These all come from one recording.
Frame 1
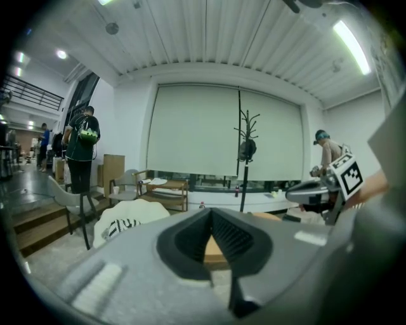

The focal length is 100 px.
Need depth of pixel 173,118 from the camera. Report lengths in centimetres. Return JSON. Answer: {"answer_cm": 168}
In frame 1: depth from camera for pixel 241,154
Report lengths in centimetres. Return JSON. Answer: {"answer_cm": 129}
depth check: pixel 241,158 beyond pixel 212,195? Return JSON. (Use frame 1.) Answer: {"answer": false}
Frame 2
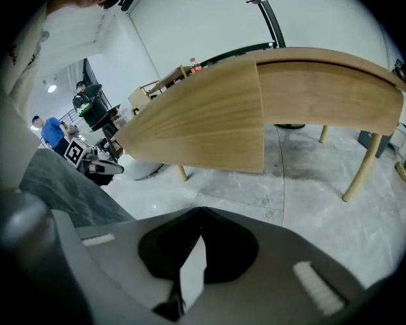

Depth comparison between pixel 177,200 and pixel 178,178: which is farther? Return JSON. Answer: {"answer": "pixel 178,178"}
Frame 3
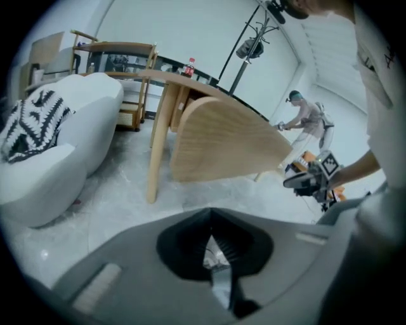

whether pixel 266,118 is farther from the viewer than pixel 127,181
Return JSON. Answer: {"answer": true}
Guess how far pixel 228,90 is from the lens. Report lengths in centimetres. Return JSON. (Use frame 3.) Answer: {"answer_cm": 129}
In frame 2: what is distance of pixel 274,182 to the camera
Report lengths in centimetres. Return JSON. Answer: {"answer_cm": 38}
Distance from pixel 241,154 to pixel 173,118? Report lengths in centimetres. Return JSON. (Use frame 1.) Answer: {"answer_cm": 139}
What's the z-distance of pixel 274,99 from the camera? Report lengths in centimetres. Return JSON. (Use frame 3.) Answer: {"answer_cm": 172}
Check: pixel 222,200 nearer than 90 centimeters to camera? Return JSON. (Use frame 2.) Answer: {"answer": true}
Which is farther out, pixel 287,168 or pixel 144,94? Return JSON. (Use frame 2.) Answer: {"answer": "pixel 144,94"}
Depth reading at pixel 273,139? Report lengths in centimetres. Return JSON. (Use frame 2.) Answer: {"answer_cm": 55}
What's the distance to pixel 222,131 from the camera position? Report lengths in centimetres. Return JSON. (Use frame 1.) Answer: {"answer_cm": 170}
